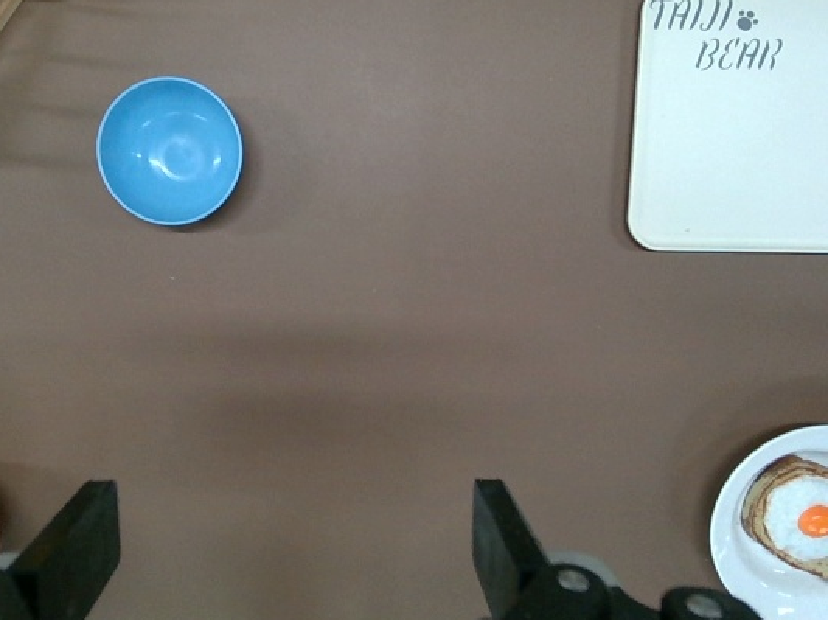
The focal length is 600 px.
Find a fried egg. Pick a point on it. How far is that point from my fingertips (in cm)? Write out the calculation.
Where the fingertips would meet: at (298, 492), depth ≈ 16.4 cm
Fried egg: at (799, 502), depth ≈ 60.6 cm
Forward = object depth - fingertip depth = 60.6 - 16.4 = 44.2 cm
Right of the fingertips ≈ 48.1 cm
Down from the fingertips ≈ 17.9 cm
Distance = √(forward² + right² + down²) = √(44.2² + 48.1² + 17.9²) = 67.7 cm
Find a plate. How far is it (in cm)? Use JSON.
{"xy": [729, 142], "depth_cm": 59.8}
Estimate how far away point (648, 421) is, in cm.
63.3
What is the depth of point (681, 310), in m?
0.62
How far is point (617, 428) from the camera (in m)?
0.63
